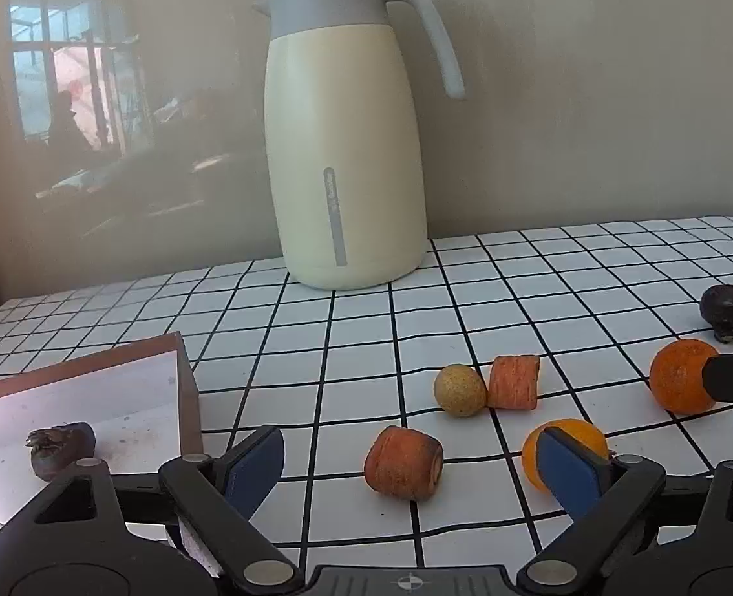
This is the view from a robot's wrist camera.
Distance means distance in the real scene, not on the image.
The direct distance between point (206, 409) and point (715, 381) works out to 26.6 centimeters.
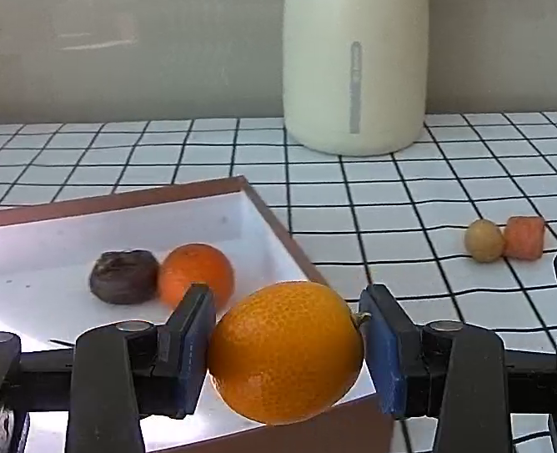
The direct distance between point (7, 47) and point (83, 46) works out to 9.4 centimeters.
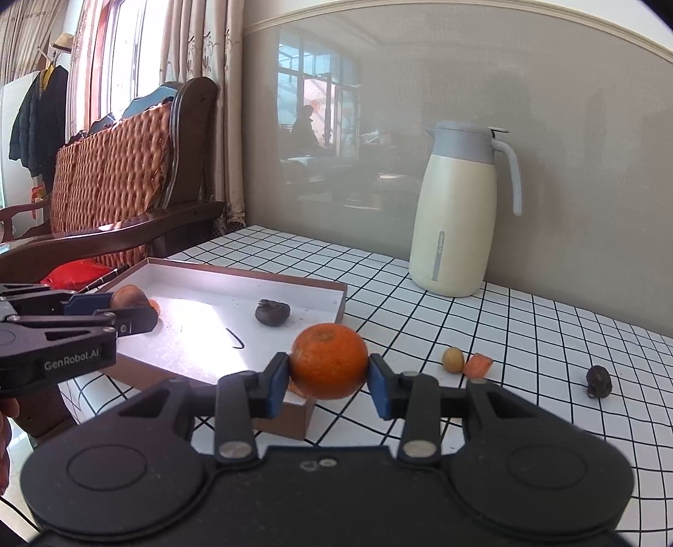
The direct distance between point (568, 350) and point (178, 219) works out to 78.0 centimeters.
